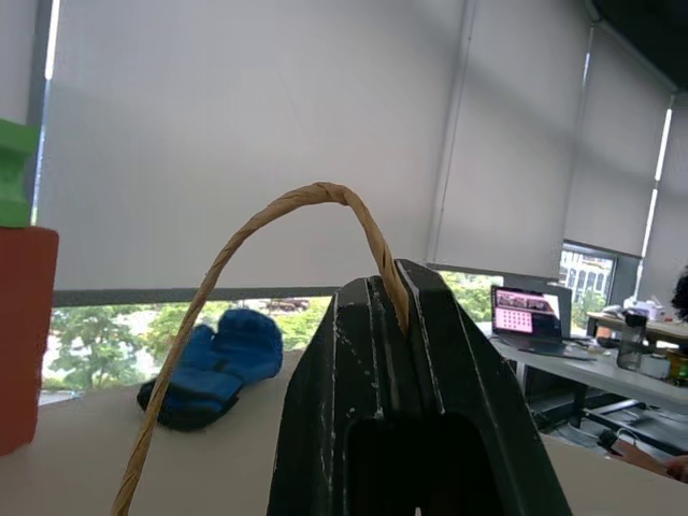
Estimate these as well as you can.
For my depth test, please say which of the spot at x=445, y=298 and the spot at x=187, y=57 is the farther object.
the spot at x=187, y=57
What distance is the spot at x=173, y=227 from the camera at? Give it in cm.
85.0 centimeters
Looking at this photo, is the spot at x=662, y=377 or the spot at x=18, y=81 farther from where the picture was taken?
the spot at x=662, y=377
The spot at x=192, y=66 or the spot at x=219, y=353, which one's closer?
the spot at x=219, y=353
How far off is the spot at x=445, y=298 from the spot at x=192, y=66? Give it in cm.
92.6 centimeters
